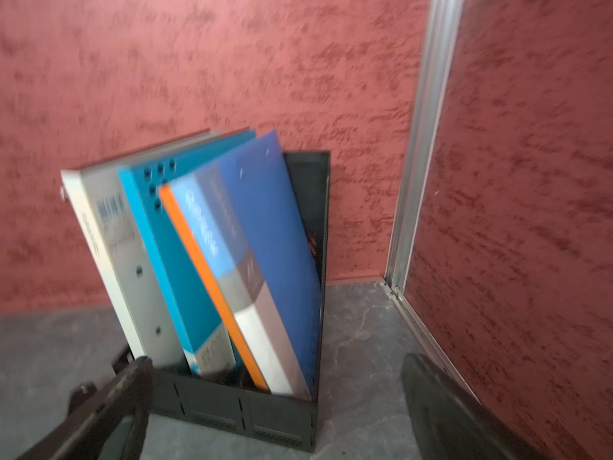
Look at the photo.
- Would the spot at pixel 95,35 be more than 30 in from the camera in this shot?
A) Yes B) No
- B)
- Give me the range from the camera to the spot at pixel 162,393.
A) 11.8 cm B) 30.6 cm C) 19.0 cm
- B)
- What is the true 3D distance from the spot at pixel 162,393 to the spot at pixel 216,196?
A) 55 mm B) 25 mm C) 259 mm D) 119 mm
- C)
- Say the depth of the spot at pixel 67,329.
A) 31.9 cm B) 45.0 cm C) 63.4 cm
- B)
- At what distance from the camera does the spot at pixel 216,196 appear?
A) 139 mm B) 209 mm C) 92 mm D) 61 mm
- B)
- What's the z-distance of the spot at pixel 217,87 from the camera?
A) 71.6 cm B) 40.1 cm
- B)
